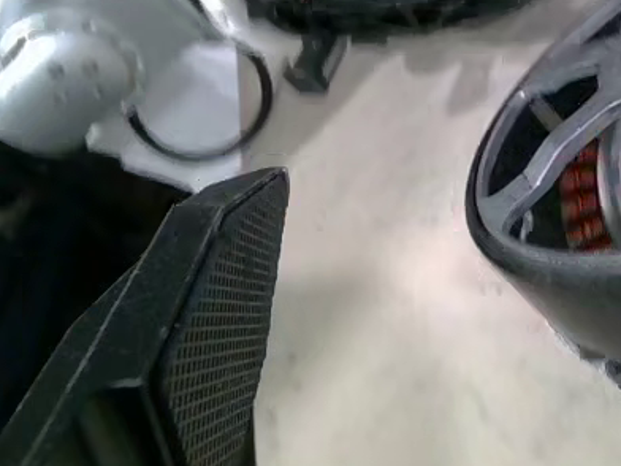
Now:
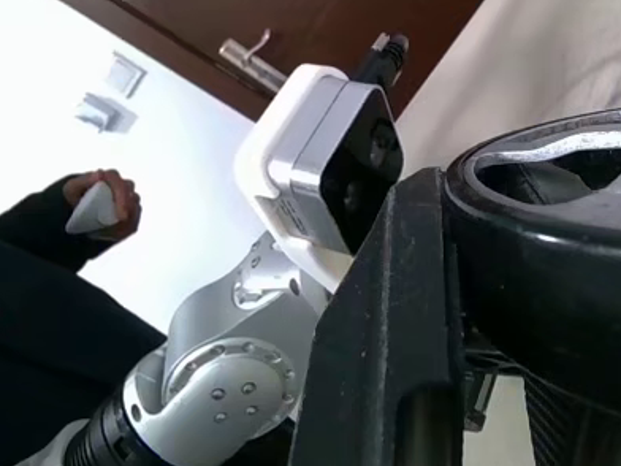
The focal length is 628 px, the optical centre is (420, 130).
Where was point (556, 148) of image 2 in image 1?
moved
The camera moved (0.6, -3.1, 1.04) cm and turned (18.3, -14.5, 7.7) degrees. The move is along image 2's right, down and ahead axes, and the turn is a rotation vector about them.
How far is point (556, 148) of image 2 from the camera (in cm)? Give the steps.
Match in image 1: it moved, so can't triangulate
Estimated depth ≈ 9.4 cm
